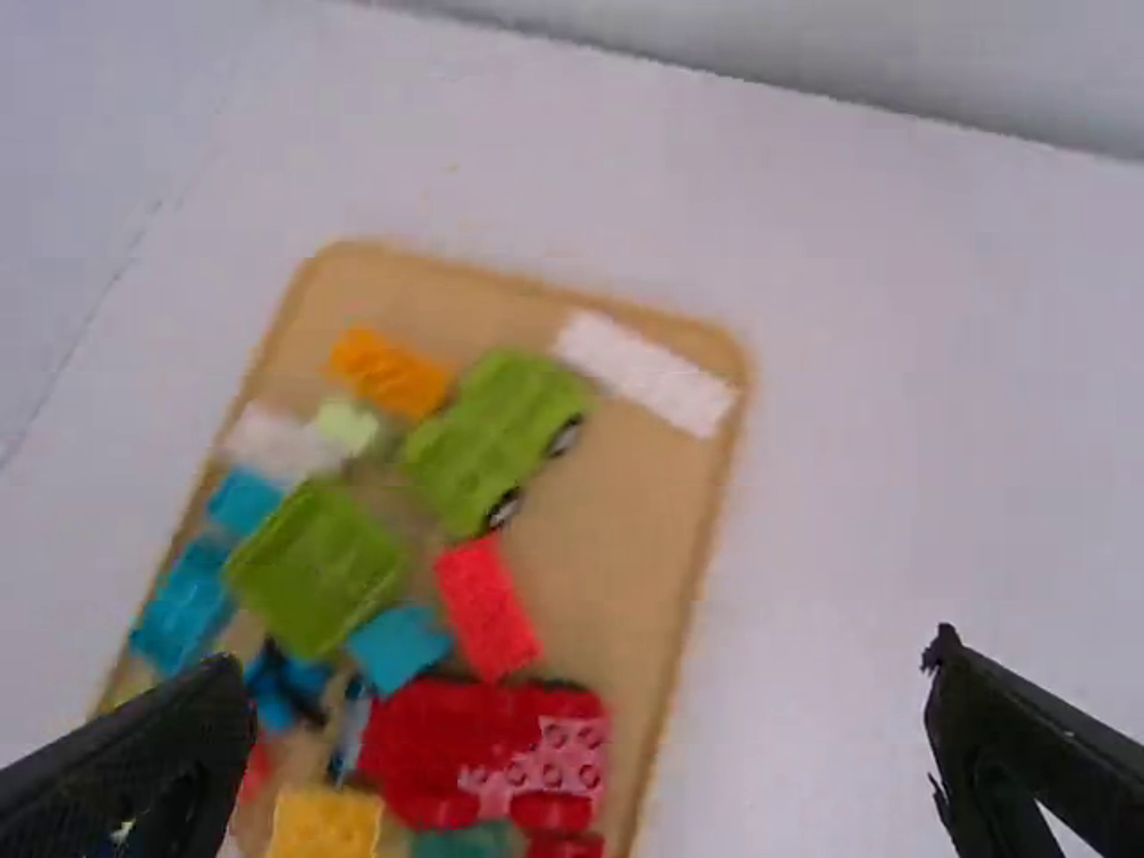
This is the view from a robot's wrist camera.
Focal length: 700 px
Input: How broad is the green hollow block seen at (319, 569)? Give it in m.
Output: about 0.068 metres
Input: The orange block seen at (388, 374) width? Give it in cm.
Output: about 3.6 centimetres
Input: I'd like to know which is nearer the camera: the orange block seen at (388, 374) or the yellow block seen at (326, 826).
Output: the yellow block
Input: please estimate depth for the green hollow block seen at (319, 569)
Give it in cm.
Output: about 32.7 centimetres
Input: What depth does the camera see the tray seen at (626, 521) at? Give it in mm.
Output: about 353 millimetres
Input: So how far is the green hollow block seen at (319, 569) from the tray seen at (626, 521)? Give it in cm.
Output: about 14.9 centimetres
